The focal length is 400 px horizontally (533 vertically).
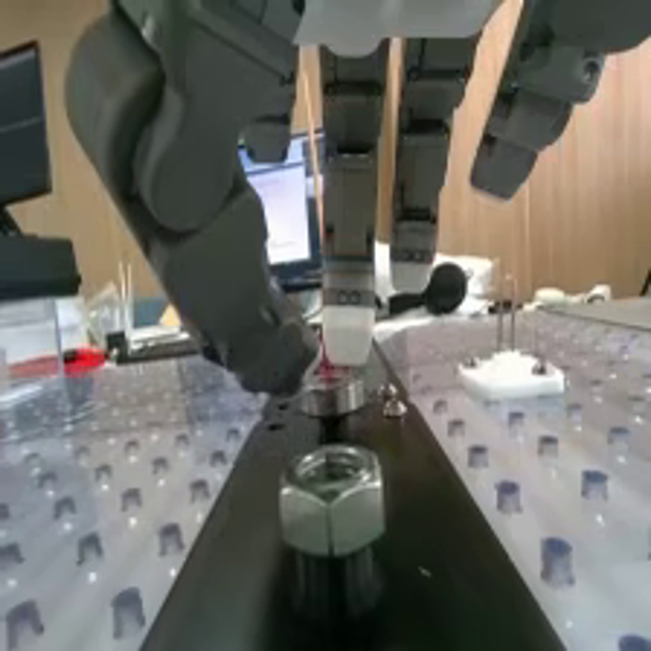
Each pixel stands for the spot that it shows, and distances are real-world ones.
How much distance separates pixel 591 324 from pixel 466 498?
0.909ft

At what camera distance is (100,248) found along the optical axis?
279.4 centimetres

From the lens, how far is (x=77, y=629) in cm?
8.7

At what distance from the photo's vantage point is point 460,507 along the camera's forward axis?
9.7 centimetres

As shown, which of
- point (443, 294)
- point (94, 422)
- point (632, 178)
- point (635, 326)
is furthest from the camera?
point (632, 178)

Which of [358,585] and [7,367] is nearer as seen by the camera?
[358,585]

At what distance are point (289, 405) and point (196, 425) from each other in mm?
54

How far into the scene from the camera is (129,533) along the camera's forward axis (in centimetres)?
12.0

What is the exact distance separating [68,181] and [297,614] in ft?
11.062

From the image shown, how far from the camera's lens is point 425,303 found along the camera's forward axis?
39.65 inches

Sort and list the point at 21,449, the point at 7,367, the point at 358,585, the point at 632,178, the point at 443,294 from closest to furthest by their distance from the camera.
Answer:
the point at 358,585 < the point at 21,449 < the point at 7,367 < the point at 443,294 < the point at 632,178

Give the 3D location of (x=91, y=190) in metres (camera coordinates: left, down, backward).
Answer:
(1.675, -0.710, -2.779)

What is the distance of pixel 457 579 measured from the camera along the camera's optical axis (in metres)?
0.076

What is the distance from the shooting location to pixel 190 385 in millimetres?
297

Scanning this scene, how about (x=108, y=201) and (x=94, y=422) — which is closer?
(x=94, y=422)

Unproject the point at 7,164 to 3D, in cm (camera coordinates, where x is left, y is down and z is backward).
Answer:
(92.3, -34.5, -113.1)

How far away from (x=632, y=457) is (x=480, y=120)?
8.940 ft

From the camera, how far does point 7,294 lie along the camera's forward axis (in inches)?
41.56

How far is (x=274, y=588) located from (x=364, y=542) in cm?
2.3

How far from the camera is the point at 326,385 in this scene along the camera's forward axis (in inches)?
5.52

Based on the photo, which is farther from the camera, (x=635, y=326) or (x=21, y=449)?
(x=635, y=326)

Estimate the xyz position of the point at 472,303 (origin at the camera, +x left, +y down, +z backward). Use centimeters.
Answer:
(-38.4, -4.2, -107.1)

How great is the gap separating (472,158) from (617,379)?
257.6 centimetres
